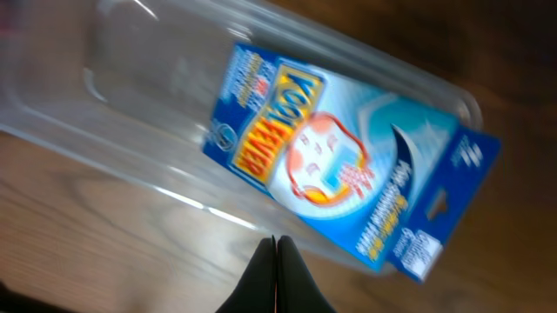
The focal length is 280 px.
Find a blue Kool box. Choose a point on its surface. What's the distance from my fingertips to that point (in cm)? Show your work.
Where the fingertips would meet: at (275, 258), depth ≈ 9.5 cm
Blue Kool box: at (351, 152), depth ≈ 17.9 cm
Forward = object depth − fingertip depth = 17.9 − 9.5 = 8.4 cm
Right of the fingertips ≈ 4.8 cm
Down from the fingertips ≈ -3.6 cm
Distance = √(forward² + right² + down²) = √(8.4² + 4.8² + (-3.6)²) = 10.3 cm
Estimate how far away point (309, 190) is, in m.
0.196
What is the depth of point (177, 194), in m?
0.293
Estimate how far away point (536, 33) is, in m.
0.244
